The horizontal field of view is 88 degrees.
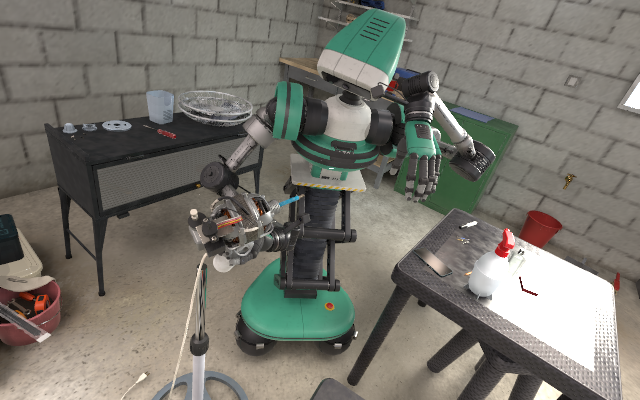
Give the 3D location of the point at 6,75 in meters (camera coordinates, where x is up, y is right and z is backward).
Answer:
(0.707, -1.779, -1.891)

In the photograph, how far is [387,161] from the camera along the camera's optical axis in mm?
3217

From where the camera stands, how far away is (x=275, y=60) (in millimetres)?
3508

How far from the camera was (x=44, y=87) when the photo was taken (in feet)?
6.739

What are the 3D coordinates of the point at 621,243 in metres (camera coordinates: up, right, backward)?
(-0.366, 2.535, -2.801)

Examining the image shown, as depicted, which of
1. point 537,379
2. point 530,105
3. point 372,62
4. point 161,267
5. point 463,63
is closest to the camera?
point 372,62

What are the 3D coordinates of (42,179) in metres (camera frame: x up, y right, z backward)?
(0.140, -1.890, -2.269)

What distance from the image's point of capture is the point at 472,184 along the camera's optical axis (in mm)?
2923

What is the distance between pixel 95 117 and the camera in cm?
236.1

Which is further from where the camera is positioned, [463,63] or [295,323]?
[463,63]

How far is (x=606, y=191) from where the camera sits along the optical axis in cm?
275.1

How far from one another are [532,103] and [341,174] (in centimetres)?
248.0

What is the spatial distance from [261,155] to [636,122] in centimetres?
281.5

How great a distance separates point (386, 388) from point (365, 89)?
1.368m

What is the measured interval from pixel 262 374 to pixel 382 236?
1460 mm

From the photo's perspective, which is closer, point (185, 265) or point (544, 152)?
point (185, 265)

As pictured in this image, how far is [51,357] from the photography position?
1389mm

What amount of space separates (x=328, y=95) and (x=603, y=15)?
2.530 meters

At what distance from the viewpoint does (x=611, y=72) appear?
251.6 cm

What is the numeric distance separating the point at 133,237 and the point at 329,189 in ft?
4.779

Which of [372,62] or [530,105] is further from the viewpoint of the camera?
[530,105]

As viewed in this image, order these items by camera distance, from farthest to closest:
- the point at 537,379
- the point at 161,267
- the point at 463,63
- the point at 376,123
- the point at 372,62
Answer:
the point at 463,63 > the point at 161,267 > the point at 537,379 > the point at 376,123 > the point at 372,62

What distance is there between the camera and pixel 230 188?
1038 millimetres
